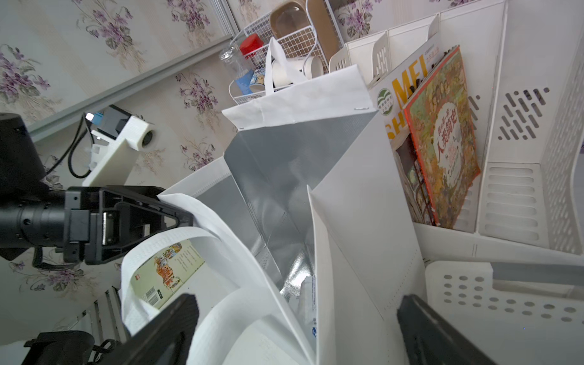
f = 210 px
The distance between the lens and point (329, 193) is one hundred thirty-seven millimetres.
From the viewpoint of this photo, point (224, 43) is seven hundred twenty-nine millimetres away.
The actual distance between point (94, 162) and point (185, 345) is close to two hundred thirty-five millimetres.
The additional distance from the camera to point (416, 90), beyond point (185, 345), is one hundred seventy-four millimetres.
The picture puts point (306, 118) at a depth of two hundred seven millimetres.
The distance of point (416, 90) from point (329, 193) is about two hundred seventeen millimetres.
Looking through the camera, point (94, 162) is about two hundred thirty-two millimetres away.
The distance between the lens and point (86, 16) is five hundred sixteen millimetres.
